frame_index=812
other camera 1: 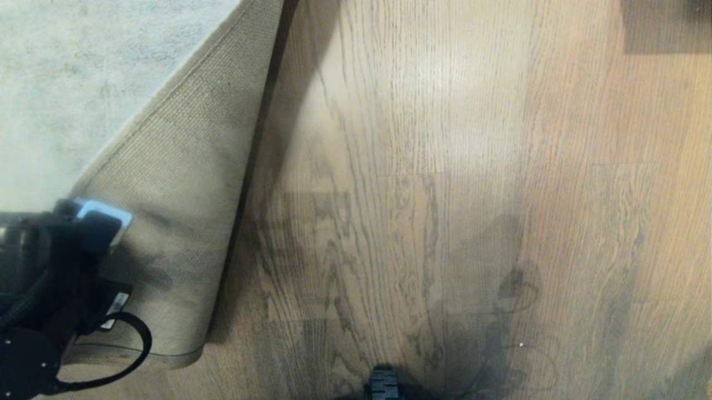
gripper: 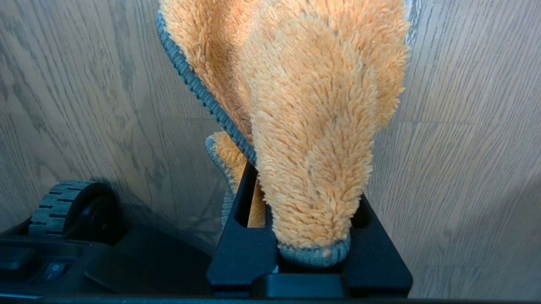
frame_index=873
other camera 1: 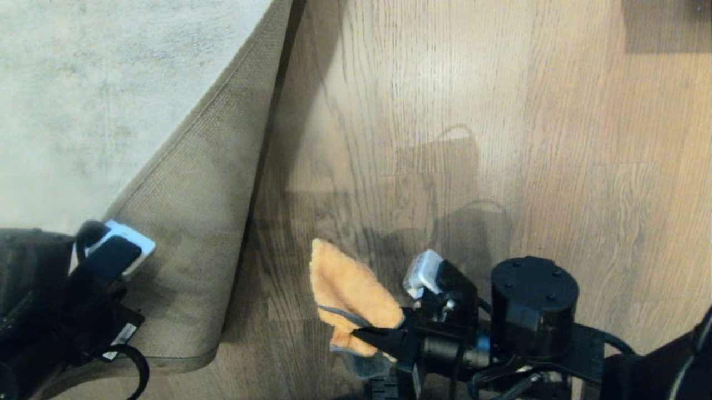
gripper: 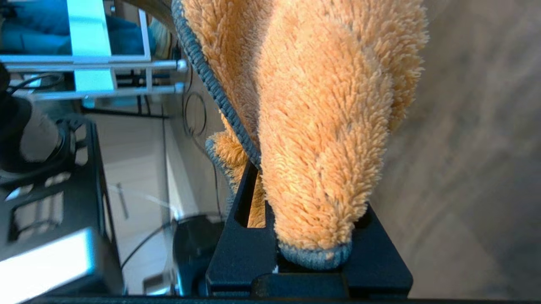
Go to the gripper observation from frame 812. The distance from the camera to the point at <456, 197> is 485 mm.
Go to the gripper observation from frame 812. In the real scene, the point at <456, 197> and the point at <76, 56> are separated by 662 mm, point to point.
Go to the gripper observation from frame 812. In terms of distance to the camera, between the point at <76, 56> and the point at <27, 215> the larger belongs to the point at <27, 215>.
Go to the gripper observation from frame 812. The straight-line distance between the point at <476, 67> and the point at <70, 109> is 614 mm.
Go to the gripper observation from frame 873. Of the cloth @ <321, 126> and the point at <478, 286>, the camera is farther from the point at <478, 286>.
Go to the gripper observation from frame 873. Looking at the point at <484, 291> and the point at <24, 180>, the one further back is the point at <24, 180>.
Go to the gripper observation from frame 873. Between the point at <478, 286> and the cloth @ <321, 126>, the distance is 288 mm.
